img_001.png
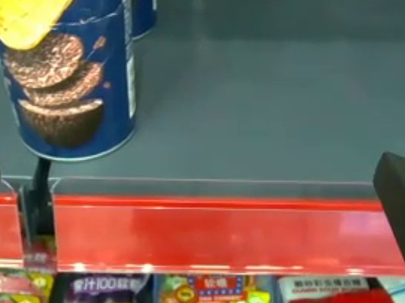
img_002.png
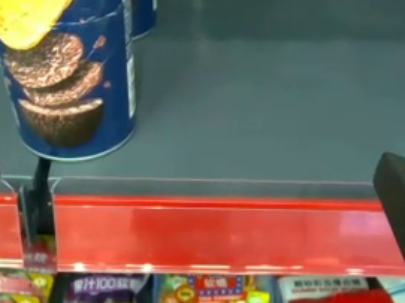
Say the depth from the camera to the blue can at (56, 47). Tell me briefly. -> 0.211 meters or so.
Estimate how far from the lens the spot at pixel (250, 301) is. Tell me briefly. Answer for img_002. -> About 0.636 meters from the camera.
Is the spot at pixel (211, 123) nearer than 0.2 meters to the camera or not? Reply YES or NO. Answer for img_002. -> NO
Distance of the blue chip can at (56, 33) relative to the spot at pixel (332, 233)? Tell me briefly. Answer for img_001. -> About 0.160 meters apart.
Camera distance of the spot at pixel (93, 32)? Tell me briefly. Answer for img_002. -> Approximately 0.213 meters.
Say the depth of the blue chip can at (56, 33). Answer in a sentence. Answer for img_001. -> The depth is 0.208 meters.
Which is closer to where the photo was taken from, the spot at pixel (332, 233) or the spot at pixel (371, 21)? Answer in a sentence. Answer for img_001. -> I'd say the spot at pixel (332, 233).
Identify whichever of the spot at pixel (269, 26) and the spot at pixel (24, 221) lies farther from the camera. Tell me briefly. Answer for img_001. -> The spot at pixel (269, 26), by depth.
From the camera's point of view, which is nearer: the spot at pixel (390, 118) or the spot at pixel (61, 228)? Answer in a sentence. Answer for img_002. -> The spot at pixel (61, 228) is nearer.
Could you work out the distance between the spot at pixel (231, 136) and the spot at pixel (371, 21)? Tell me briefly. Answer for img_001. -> Looks like 0.175 meters.
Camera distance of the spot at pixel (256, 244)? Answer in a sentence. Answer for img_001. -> I'd estimate 0.250 meters.
